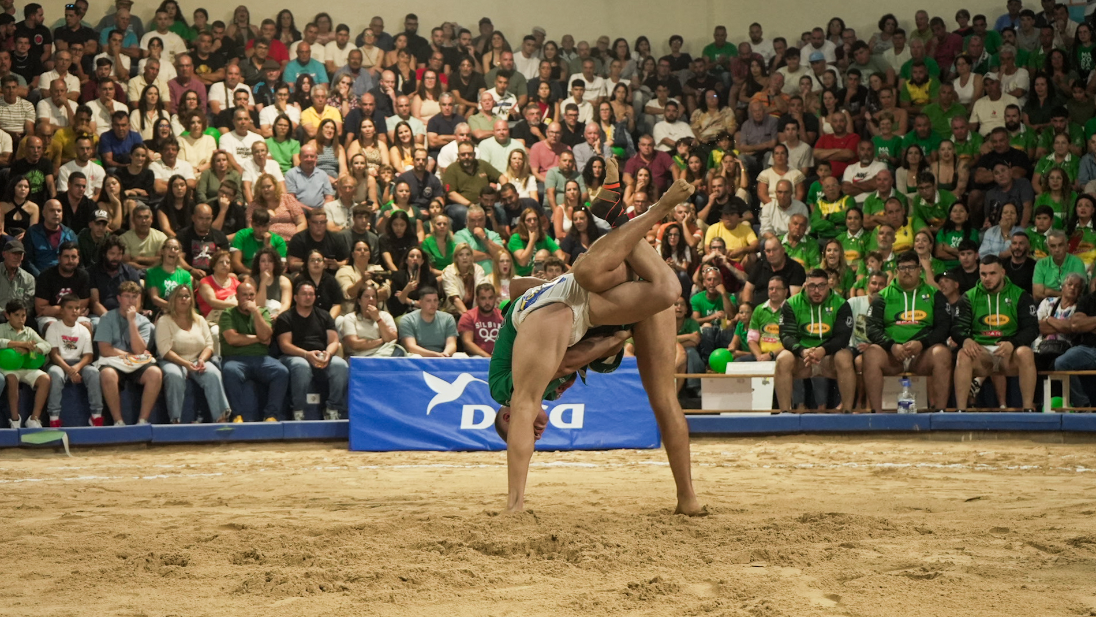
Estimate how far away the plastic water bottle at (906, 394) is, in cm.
1063.3
